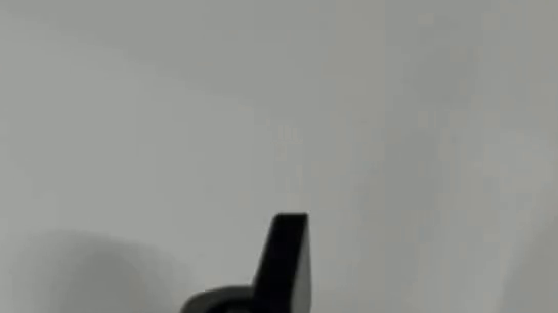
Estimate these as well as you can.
At what distance from the camera does the spot at pixel column 513, row 215 appear, in m? -> 0.513 m
distance from camera to the spot at pixel column 516, row 191, in m? -> 0.513 m
Please tell me the depth of the spot at pixel column 130, row 284 as seen from the camera. I need it in m. -> 0.501 m
